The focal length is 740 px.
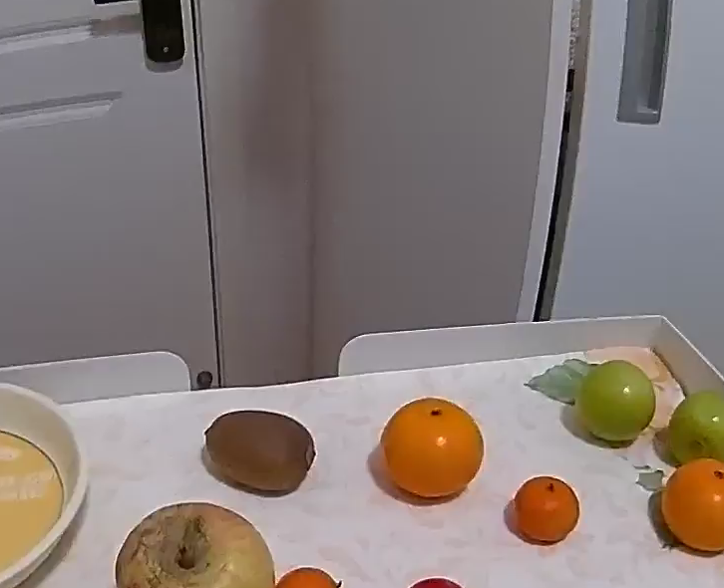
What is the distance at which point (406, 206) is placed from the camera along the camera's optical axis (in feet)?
2.95

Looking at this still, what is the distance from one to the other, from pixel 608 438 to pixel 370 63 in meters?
0.62

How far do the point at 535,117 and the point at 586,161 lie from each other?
0.06 meters

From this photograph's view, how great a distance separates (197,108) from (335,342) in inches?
19.04

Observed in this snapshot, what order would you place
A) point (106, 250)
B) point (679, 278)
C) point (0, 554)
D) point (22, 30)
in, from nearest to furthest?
point (0, 554)
point (679, 278)
point (22, 30)
point (106, 250)

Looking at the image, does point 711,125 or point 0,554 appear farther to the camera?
point 711,125

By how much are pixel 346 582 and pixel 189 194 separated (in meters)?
1.07

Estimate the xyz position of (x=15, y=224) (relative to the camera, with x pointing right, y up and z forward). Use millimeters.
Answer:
(-625, 145, 1263)

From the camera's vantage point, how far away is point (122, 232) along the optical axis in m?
1.34

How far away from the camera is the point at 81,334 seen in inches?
55.96

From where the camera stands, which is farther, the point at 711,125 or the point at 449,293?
the point at 449,293

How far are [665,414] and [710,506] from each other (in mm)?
138

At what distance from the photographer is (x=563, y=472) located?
0.47m

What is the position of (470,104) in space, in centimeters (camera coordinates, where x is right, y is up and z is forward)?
(10.8, 18.2, 69.2)

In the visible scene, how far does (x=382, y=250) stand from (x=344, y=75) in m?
0.27

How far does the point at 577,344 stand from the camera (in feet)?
1.89

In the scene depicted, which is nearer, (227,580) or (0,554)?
(227,580)

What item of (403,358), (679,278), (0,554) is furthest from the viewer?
(679,278)

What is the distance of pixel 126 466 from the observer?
0.44m

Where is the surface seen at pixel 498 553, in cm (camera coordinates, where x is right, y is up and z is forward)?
(8.3, -14.5, 40.8)

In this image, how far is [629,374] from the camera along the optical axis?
0.49 meters

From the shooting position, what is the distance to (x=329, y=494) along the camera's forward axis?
43.6cm

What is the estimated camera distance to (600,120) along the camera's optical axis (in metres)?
0.57
